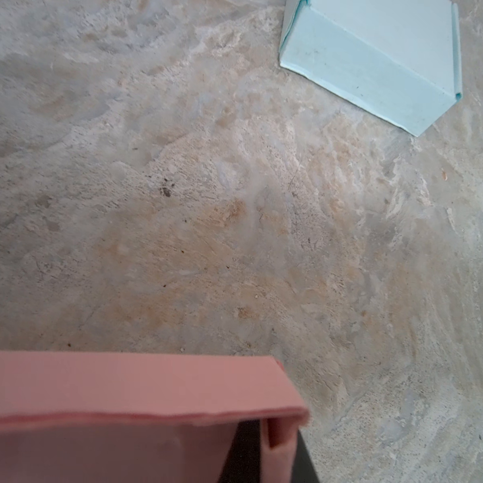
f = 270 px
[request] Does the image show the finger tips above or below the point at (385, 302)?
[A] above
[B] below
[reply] [B]
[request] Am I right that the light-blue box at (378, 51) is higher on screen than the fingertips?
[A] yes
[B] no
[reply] [A]
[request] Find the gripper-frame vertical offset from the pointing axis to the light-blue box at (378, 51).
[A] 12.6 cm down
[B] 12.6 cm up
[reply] [B]
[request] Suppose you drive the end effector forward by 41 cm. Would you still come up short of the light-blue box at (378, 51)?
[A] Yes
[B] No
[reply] [B]
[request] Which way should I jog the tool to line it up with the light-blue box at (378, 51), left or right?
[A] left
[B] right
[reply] [B]
